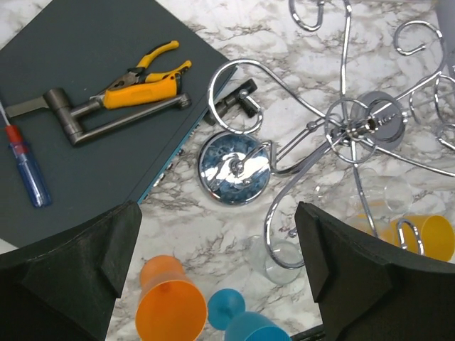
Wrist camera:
my fingertips and the screwdriver: how far apart, in mm? Return JSON. -> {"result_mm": 365}
